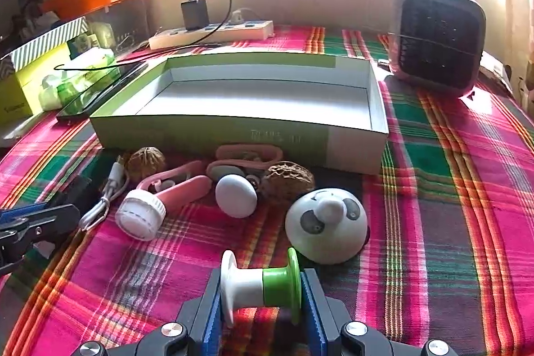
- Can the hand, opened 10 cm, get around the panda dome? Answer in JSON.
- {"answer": true}
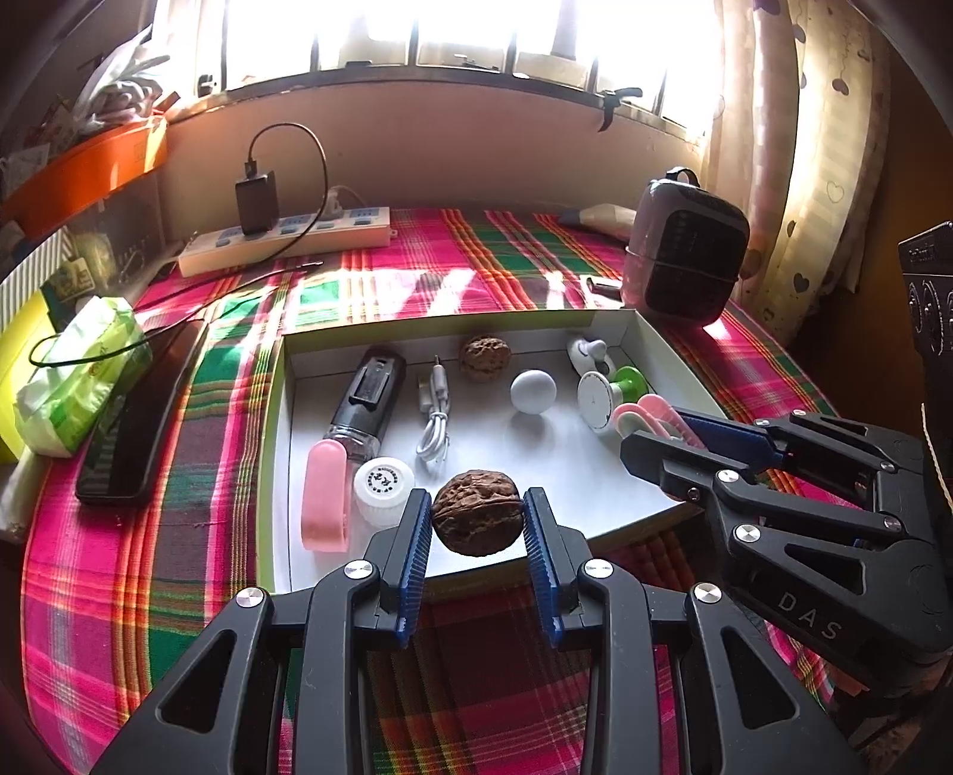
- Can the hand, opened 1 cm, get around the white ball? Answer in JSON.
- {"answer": false}
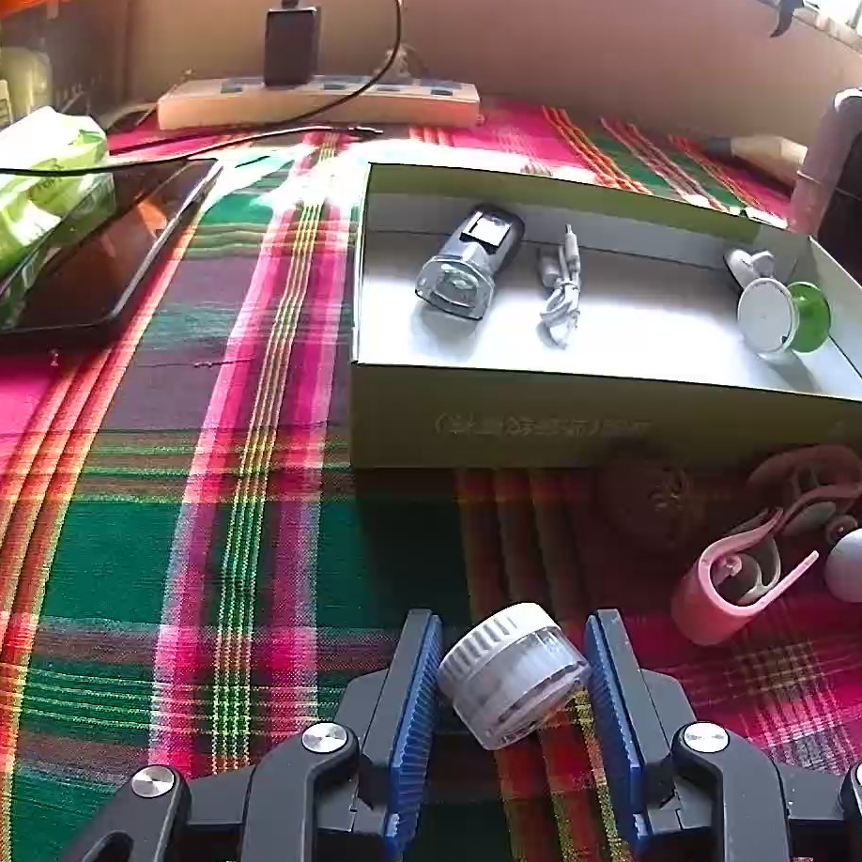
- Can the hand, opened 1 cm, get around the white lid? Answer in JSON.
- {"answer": false}
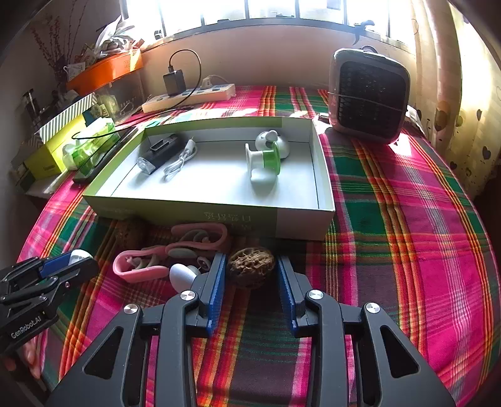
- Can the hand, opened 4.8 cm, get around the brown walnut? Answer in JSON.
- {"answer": true}
